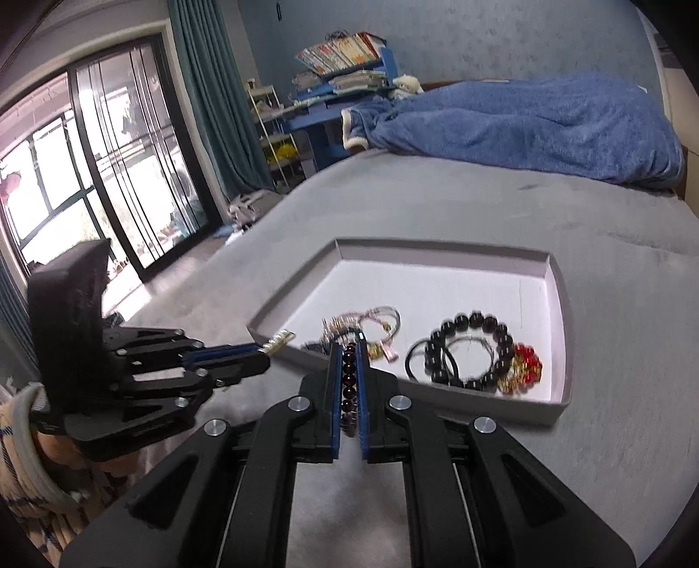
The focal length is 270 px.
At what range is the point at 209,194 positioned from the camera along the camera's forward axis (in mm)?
1923

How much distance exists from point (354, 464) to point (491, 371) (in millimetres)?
123

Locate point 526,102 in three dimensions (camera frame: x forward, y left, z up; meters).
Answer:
(0.666, -0.686, 0.700)

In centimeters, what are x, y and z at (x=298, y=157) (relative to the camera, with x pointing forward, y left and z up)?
(210.2, 41.2, 110.7)

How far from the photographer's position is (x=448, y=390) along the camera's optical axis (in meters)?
0.157

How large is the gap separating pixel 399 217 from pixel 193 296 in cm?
40.3

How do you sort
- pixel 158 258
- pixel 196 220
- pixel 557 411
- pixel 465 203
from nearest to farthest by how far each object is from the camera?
pixel 557 411
pixel 465 203
pixel 158 258
pixel 196 220

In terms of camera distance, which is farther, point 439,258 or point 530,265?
point 439,258

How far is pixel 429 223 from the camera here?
443 mm

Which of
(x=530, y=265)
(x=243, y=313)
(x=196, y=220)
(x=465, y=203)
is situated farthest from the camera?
(x=196, y=220)

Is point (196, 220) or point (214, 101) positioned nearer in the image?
point (214, 101)

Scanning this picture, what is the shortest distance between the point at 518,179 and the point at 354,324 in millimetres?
591

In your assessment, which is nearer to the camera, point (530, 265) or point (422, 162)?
point (530, 265)

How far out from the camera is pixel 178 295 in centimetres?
43.7

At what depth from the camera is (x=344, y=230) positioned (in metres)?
0.490

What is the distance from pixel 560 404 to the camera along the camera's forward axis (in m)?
0.118

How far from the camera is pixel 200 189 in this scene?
185.5cm

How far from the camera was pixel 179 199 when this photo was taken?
1.809 meters

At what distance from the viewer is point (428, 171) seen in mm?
720

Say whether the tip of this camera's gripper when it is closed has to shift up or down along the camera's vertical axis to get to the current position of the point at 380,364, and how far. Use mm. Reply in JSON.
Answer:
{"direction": "down", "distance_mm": 32}

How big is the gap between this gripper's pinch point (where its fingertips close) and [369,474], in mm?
97

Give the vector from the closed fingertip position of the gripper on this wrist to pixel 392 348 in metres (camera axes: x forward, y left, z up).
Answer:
(0.114, -0.042, -0.020)

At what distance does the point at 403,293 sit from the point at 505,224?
242 mm

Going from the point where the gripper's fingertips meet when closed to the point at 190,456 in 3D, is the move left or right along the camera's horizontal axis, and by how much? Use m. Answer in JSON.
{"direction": "left", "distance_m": 0.043}

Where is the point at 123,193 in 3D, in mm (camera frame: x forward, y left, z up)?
(1404, 1664, 699)

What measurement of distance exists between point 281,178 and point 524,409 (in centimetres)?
239.6

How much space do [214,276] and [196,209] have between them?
1.909 metres
